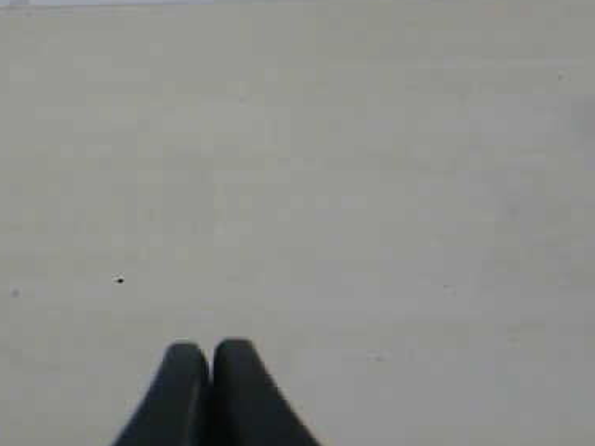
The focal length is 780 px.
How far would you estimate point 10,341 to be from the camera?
0.37 meters

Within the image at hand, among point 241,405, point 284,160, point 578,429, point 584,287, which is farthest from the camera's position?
point 284,160

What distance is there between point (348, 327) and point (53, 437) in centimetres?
14.4

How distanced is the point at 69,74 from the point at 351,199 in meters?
0.26

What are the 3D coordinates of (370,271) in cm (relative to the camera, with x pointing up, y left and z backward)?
(-2.5, -3.7, -41.5)

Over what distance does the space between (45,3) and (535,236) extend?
476 mm

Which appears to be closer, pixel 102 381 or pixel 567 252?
pixel 102 381

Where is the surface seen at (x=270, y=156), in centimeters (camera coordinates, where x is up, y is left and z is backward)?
(4.2, 1.7, -49.8)

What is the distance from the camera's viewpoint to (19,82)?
58.0cm

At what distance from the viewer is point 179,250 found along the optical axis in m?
0.43

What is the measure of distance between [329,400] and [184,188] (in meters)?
0.18

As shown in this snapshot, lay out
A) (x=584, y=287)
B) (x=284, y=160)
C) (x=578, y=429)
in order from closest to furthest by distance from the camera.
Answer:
(x=578, y=429), (x=584, y=287), (x=284, y=160)

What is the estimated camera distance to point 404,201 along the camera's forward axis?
0.46m

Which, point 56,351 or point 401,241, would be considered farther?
point 401,241

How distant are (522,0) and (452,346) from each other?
0.41m

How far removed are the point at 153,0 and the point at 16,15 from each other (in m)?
0.12

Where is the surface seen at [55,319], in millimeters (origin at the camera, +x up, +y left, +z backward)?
(-48, 120, -384)

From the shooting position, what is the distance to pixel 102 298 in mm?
396

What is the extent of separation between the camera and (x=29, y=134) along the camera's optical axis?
52.1 cm

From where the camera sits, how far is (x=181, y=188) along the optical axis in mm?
472

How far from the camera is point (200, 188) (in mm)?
472

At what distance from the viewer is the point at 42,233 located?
0.44 m

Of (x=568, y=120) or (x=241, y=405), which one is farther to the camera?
(x=568, y=120)
